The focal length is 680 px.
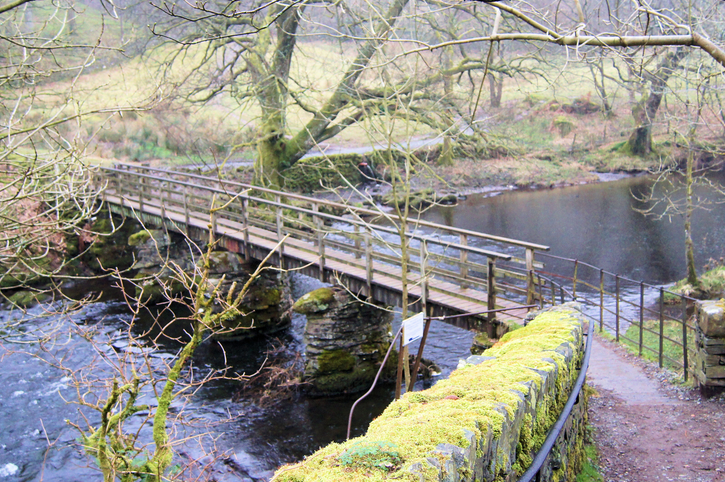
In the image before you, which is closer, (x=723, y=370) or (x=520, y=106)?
(x=723, y=370)

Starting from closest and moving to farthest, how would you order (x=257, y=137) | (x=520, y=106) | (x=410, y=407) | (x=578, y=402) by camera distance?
(x=410, y=407)
(x=578, y=402)
(x=257, y=137)
(x=520, y=106)

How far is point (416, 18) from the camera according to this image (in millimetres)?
11686

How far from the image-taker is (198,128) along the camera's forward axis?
2199 centimetres

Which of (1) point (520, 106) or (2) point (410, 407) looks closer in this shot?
(2) point (410, 407)

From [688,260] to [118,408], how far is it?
37.0ft

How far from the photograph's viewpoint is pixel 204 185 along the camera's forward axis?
16924 millimetres

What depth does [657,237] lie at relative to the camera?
19365 millimetres

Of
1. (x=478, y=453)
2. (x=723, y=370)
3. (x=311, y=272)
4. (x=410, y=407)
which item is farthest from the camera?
(x=311, y=272)

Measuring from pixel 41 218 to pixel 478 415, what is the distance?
897 centimetres

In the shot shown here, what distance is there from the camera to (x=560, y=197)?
2505cm

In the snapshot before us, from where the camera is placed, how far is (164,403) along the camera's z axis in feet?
16.8

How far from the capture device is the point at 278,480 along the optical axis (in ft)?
9.03

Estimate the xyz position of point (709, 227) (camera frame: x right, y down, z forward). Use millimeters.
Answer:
(10606, -403, 19943)

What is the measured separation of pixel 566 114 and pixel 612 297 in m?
21.0

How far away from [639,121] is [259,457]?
19.7 meters

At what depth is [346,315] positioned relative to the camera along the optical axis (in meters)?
11.2

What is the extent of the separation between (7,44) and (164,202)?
7038mm

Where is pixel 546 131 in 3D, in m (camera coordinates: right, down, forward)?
(8.97, -5.31, 32.20)

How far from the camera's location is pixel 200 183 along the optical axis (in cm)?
1906

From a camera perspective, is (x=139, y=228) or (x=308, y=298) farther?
(x=139, y=228)

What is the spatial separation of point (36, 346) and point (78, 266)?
7075mm

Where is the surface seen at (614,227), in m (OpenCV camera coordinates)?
(7.82, -0.41, 20.45)
